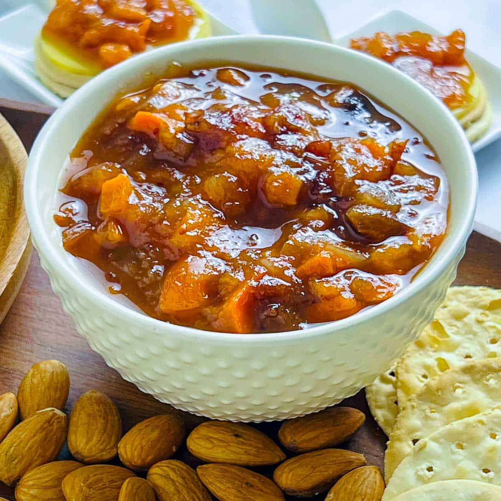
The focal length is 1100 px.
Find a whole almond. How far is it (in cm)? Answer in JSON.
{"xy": [233, 445], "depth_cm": 29.1}
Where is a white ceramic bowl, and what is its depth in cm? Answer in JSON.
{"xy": [266, 355], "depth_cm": 25.4}
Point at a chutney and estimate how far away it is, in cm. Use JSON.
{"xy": [253, 198], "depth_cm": 28.4}
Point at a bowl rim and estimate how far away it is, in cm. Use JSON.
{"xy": [223, 336], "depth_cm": 25.1}
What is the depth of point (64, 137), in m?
0.293
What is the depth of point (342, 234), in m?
0.277
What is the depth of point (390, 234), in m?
0.278
